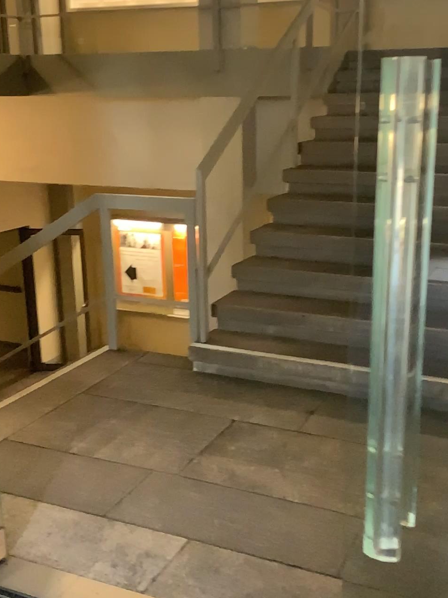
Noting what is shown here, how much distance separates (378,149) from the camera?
6.59 feet

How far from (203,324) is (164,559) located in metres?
1.78

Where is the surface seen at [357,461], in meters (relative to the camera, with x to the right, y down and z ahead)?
(0.56, 0.68, 3.12)

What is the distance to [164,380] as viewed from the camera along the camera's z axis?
13.2ft

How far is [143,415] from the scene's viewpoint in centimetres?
357

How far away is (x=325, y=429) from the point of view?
3377 mm

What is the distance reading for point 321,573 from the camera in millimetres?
2367

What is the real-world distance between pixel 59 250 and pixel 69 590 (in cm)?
251

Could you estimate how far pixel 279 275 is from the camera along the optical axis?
443cm

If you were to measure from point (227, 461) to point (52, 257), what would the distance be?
194 centimetres

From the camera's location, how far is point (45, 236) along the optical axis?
4.42 meters

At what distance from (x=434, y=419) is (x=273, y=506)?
1067 mm

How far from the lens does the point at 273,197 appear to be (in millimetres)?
4952

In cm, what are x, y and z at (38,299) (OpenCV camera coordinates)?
(-112, 0, 454)

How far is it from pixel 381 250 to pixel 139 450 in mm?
1786

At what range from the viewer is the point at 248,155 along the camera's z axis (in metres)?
4.78

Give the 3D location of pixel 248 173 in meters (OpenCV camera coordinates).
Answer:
(0.16, -0.81, 4.76)
